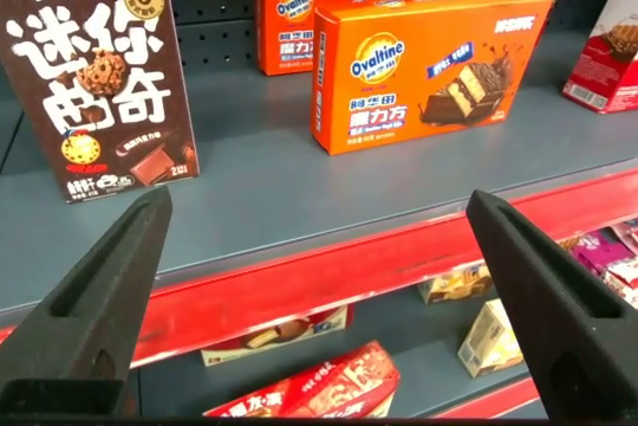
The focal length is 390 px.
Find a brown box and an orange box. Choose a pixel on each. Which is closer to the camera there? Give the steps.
Brown box: pixel (96, 83), depth ≈ 22.6 cm
Orange box: pixel (427, 71), depth ≈ 29.7 cm
Comparison: 22.6 < 29.7
Closer: brown box
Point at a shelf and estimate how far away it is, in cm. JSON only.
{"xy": [273, 201], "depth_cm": 26.7}
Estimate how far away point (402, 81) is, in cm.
29.5
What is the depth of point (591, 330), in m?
0.070
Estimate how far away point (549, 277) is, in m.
0.083
